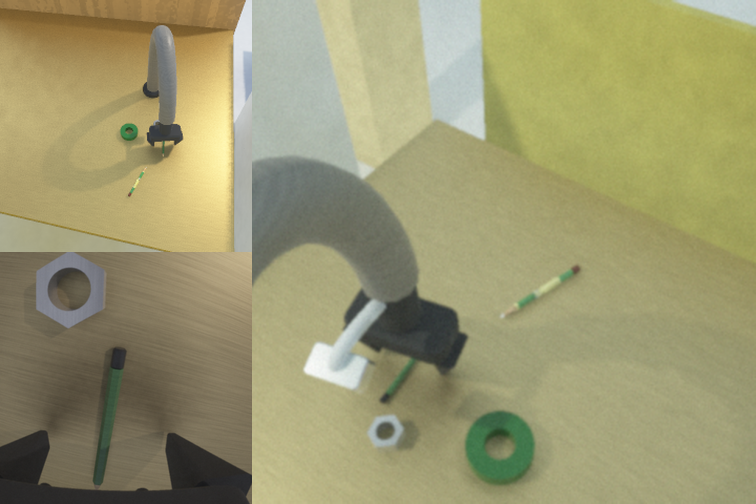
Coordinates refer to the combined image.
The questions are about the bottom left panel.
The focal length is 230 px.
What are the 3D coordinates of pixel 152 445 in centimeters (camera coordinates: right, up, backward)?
(1.8, -4.5, -14.7)

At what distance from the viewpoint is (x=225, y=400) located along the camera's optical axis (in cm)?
13.7

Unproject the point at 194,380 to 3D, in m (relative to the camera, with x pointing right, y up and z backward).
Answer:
(0.041, -0.002, -0.131)

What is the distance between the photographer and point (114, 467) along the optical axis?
0.501 feet

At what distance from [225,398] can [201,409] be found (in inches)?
0.69

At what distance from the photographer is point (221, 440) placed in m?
0.15

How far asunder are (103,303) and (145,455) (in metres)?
0.10

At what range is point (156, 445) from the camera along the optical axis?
0.15 m

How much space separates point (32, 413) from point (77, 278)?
3.46 inches

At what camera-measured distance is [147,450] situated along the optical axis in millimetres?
148

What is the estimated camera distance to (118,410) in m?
0.14

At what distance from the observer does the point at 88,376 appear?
0.422 ft

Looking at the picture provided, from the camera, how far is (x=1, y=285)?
0.11 meters
